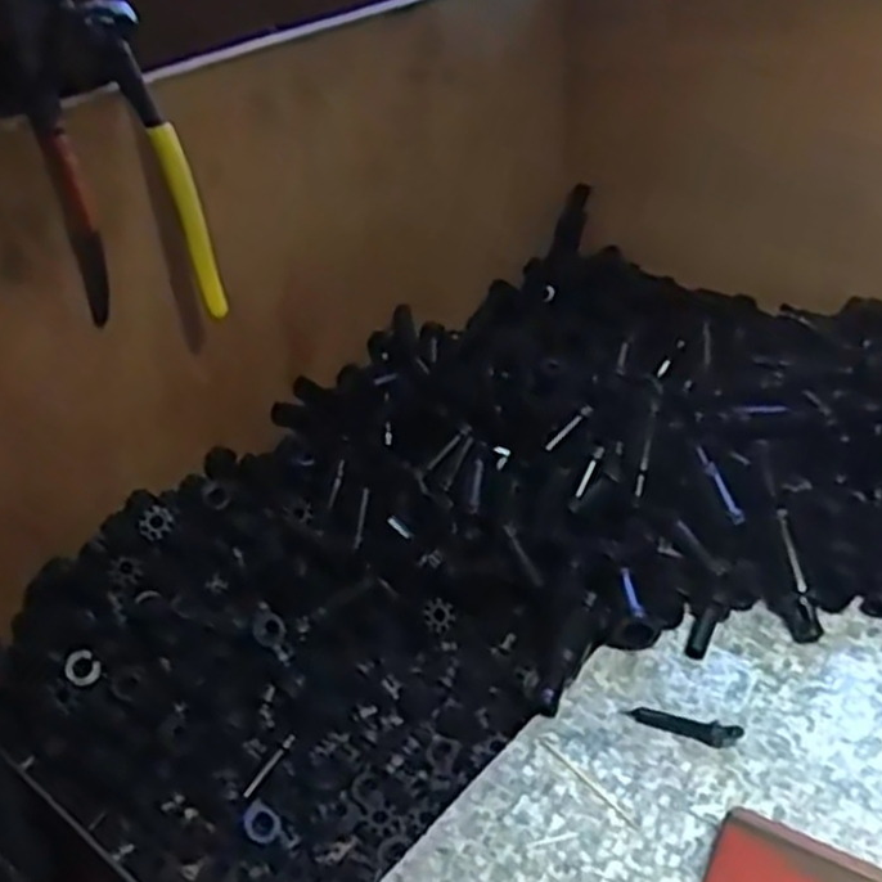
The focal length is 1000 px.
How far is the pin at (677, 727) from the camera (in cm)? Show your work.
Edge pixels: (625, 714), (738, 739)
Physical size ~ 5.4 cm
Size in the image = sqrt((738 - 625)**2 + (739 - 714)**2) = 116 px
Depth = focal length * physical size / size in the image = 1000 * 5.4 / 116 = 46.6 cm
